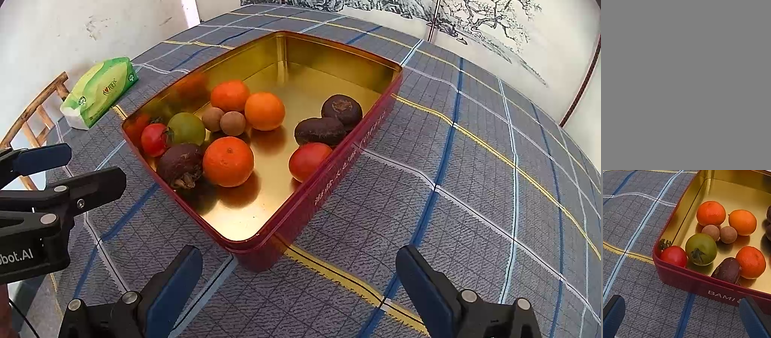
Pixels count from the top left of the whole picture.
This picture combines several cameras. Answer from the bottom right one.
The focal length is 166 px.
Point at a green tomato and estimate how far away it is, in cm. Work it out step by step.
Pixel: (700, 249)
Endpoints: (695, 234), (707, 264)
Apparent size = √((707 - 695)² + (264 - 234)²) = 32 px
Actual size ≈ 3.7 cm
Depth = focal length × actual size / apparent size = 166 × 3.7 / 32 = 19.2 cm
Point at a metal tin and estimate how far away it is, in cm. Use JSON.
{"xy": [735, 290], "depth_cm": 14.2}
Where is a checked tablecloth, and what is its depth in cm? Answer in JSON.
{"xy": [616, 220], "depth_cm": 24.0}
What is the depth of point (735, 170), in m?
0.275
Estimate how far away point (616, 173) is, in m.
0.347
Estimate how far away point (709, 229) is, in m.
0.208
